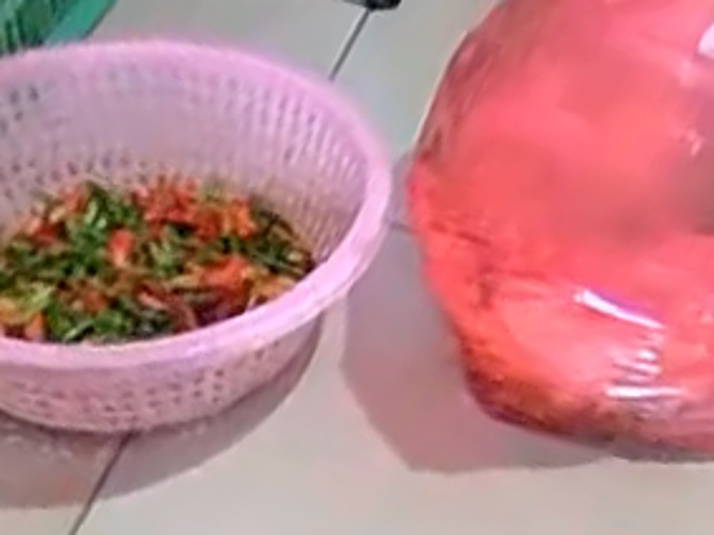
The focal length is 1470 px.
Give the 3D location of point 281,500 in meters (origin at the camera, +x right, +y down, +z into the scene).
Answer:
(-0.032, 0.099, 0.628)

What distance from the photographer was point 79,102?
74.5 cm

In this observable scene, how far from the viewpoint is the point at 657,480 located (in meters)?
0.62

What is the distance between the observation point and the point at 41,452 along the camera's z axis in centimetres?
64.0

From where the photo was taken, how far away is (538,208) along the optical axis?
0.60 m

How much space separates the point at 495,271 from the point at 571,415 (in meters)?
0.07

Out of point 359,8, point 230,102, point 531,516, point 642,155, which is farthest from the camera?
point 359,8

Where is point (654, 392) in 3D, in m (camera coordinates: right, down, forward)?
(0.125, 0.053, 0.616)

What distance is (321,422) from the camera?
653 mm

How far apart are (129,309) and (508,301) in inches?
7.12

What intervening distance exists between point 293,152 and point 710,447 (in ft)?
0.82

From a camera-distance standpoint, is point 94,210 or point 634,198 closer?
point 634,198

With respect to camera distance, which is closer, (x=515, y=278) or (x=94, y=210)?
(x=515, y=278)

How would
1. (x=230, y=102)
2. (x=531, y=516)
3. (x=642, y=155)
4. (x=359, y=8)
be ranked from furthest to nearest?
(x=359, y=8) → (x=230, y=102) → (x=531, y=516) → (x=642, y=155)

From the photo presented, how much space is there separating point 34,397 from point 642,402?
254 mm

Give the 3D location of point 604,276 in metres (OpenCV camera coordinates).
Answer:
(0.100, 0.004, 0.594)

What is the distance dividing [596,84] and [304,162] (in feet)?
0.72

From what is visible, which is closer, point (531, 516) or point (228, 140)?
point (531, 516)

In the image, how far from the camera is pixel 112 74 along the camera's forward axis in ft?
2.44

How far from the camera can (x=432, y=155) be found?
2.192 feet

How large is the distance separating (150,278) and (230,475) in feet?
0.37

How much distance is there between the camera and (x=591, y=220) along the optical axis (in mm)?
582

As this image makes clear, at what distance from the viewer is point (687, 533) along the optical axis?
59.7cm
